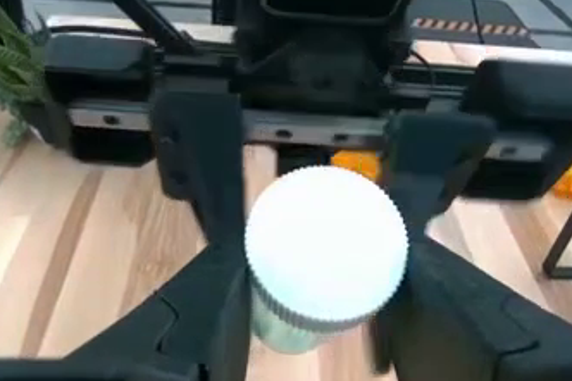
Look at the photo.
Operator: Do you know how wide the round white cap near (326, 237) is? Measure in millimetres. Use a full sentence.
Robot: Measured across, the round white cap near (326, 237) comes to 26 millimetres.
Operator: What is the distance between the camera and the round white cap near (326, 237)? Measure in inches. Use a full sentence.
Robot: The estimated depth of the round white cap near (326, 237) from the camera is 3.5 inches.
